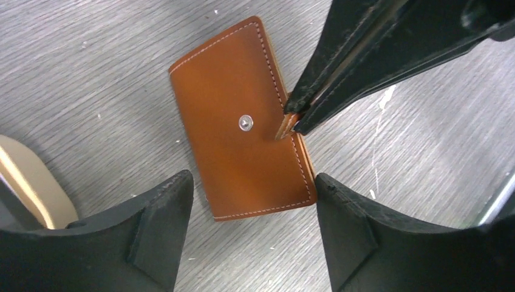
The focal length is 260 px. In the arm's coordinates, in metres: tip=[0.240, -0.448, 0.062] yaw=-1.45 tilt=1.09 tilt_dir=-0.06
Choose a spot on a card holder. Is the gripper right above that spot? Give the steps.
Card holder: pixel (254, 166)
Going straight down, the gripper lands at: (253, 179)
Gap right in the image: about 0.000 m
Gap up in the image: about 0.006 m
Image right, in the arm's axes = (cos(yaw), sin(yaw)) = (cos(-1.45), sin(-1.45)) = (0.121, -0.993)
Image up, in the arm's axes = (-sin(yaw), cos(yaw)) = (0.993, 0.121)
Move = gap right * image right + gap up * image up = 0.000 * (0.121, -0.993) + 0.006 * (0.993, 0.121) = (0.006, 0.001) m
Goal = tip + move = (0.240, -0.448) + (0.006, 0.001) = (0.246, -0.447) m
Length of the move = sqrt(0.006^2 + 0.001^2) = 0.006 m
Lined up (within 0.02 m)? 0.006 < 0.02, so yes
